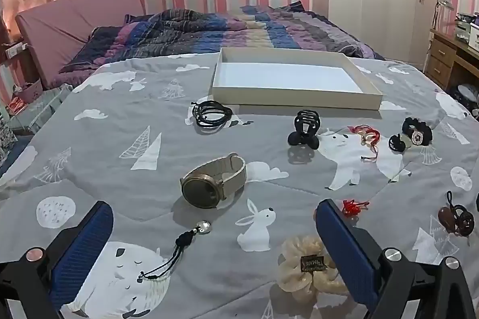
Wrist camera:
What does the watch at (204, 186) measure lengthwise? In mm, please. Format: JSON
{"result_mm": 83}

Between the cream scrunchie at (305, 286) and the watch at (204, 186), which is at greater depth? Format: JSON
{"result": "watch"}

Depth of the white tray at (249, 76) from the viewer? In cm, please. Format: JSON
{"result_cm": 53.6}

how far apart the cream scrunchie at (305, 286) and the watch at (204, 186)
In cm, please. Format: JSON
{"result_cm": 14.1}

